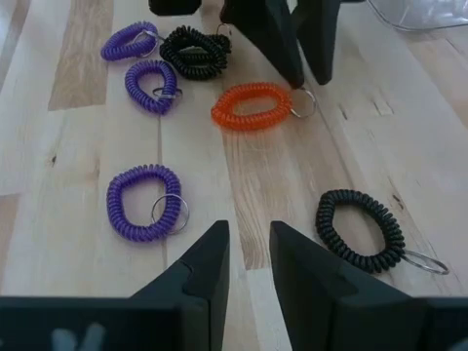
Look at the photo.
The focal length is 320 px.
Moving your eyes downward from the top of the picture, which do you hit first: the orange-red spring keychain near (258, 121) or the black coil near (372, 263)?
The orange-red spring keychain.
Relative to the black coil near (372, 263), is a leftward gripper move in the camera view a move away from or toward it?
Away from.
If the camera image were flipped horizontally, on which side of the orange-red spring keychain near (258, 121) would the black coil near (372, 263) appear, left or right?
Left.
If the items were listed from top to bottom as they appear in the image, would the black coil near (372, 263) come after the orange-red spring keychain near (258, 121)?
Yes.
